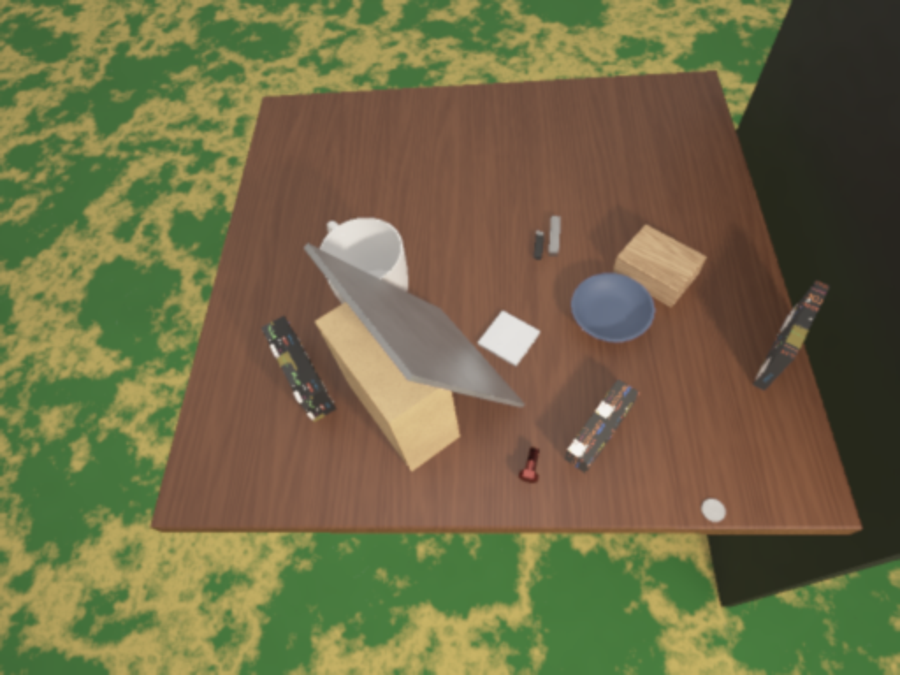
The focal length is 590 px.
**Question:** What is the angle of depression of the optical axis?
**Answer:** 60 degrees

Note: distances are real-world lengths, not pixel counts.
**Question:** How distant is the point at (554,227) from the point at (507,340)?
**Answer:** 0.181 metres

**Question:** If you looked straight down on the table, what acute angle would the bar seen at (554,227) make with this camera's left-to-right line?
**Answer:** 82 degrees

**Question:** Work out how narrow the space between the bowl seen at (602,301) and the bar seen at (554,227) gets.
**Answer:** 0.062 metres

